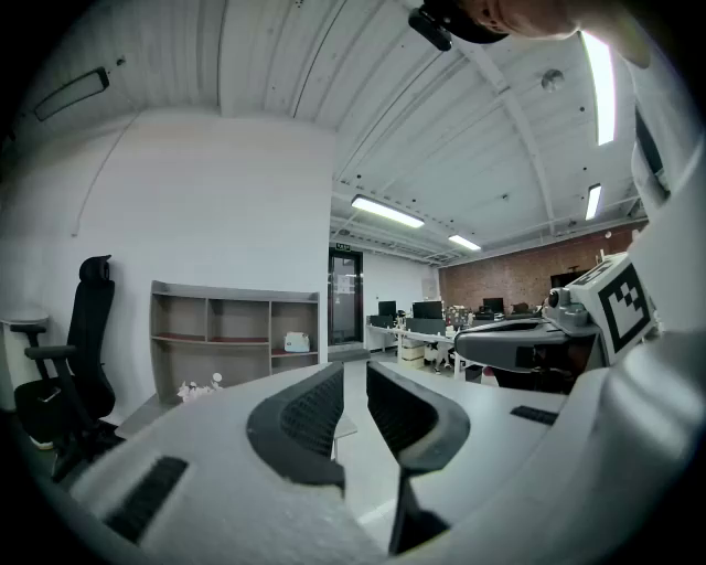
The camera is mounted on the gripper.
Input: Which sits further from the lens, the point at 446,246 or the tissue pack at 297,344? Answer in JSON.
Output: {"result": "point at 446,246"}
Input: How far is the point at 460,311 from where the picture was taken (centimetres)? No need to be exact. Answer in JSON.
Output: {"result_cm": 223}
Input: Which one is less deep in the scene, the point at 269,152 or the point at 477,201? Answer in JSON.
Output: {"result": "point at 269,152"}
